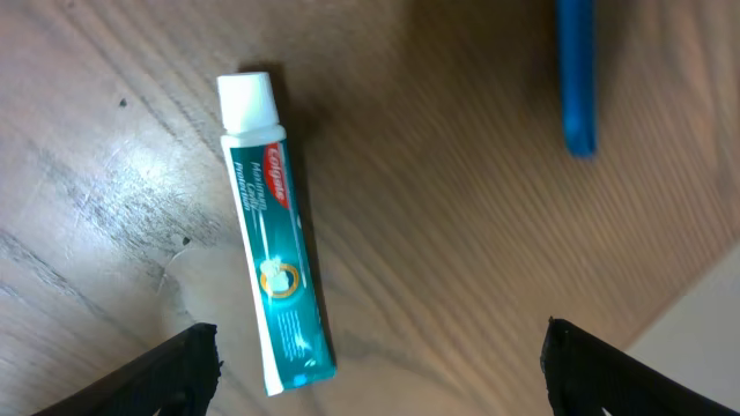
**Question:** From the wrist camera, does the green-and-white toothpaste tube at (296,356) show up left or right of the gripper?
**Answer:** Should be left.

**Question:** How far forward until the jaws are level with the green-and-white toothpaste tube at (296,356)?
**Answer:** Close to 52 mm.

